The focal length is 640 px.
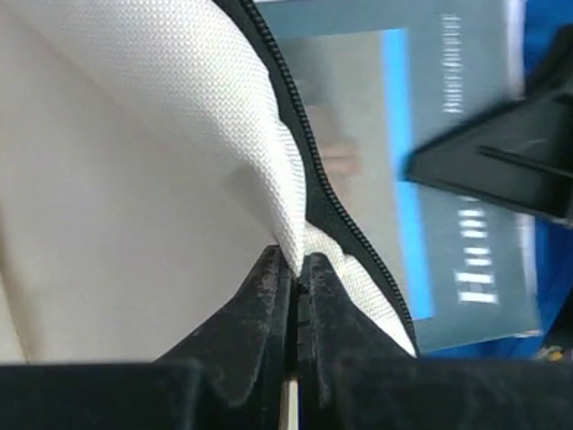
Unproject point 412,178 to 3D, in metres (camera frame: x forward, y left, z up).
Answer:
(0.299, -0.060, 0.018)

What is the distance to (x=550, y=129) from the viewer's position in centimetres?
29.6

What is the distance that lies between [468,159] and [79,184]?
0.181 meters

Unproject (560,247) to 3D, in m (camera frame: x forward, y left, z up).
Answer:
(0.545, -0.238, -0.028)

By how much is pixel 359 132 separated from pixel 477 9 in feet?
0.260

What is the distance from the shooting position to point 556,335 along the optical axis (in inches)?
21.76

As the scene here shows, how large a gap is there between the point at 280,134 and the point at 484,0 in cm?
20.0

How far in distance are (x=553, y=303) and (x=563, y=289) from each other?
0.015 meters

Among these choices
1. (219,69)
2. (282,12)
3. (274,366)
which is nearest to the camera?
(274,366)

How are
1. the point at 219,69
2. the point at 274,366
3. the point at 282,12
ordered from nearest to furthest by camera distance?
1. the point at 274,366
2. the point at 219,69
3. the point at 282,12

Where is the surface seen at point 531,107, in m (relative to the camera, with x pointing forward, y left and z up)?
(0.292, -0.115, 0.050)

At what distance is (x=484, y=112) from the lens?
0.982 ft

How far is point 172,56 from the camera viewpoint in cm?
11.7

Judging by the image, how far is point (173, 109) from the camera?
0.125m

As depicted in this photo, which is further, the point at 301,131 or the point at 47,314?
the point at 47,314

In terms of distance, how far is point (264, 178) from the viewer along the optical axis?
0.127 metres

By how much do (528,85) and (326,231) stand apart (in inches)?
8.23

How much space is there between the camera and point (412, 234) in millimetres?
307

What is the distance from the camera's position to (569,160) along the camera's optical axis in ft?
0.985

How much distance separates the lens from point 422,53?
0.957 ft

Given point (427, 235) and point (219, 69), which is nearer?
point (219, 69)

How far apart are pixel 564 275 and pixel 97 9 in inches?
20.24

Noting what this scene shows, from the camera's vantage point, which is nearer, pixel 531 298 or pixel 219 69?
pixel 219 69
